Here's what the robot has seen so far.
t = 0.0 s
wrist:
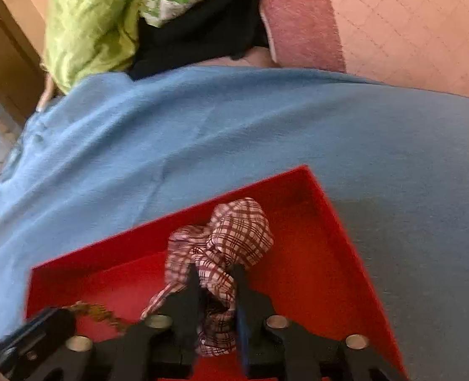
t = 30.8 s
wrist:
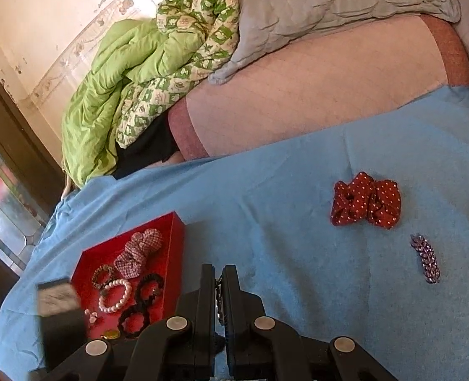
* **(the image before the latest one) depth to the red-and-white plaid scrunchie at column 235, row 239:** 12.8 cm
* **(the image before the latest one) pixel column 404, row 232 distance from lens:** 14.4 cm
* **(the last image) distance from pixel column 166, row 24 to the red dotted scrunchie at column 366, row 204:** 58.3 cm
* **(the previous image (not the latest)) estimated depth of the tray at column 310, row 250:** 15.4 cm
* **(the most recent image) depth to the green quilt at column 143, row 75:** 62.9 cm
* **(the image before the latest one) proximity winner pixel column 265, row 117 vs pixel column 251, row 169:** Pixel column 251, row 169
